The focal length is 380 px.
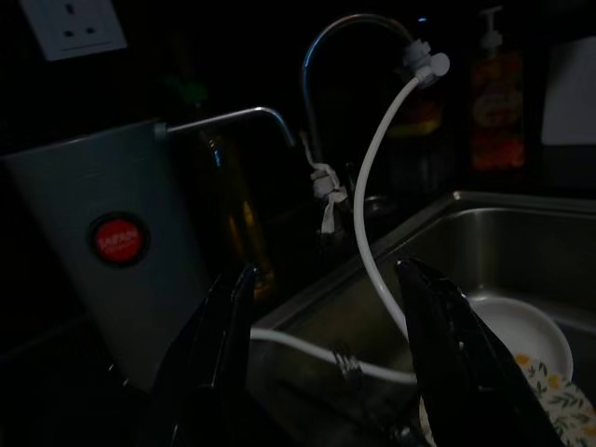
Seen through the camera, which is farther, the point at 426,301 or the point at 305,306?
the point at 305,306

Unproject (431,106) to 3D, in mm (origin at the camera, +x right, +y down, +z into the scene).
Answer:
(217, -197, 636)

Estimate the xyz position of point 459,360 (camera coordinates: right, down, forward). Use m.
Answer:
(0.029, 0.026, 0.070)

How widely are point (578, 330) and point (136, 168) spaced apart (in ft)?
2.13

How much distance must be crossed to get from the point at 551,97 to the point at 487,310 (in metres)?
0.46

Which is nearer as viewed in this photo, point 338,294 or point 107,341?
point 107,341

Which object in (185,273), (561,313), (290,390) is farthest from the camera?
(561,313)

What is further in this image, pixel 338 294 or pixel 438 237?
pixel 438 237

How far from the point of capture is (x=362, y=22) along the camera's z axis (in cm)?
46.6

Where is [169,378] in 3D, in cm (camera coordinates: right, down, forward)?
(-2.4, 2.8, 6.7)

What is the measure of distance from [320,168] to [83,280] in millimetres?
329

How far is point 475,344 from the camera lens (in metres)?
0.07

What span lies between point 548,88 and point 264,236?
0.66m

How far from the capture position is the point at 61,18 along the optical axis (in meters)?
0.36

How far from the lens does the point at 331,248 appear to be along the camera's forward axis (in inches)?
22.30

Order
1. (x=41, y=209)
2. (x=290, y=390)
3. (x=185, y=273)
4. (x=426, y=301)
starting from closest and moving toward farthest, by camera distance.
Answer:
(x=426, y=301) → (x=41, y=209) → (x=185, y=273) → (x=290, y=390)

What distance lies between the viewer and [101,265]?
0.30 metres

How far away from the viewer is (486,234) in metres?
0.63

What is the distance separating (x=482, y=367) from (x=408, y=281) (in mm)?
34

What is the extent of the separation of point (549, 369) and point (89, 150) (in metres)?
0.58

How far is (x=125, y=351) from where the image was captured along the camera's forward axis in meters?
0.34

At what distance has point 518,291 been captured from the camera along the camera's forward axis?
0.64 meters

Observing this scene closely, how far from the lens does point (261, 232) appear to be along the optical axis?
0.47 meters
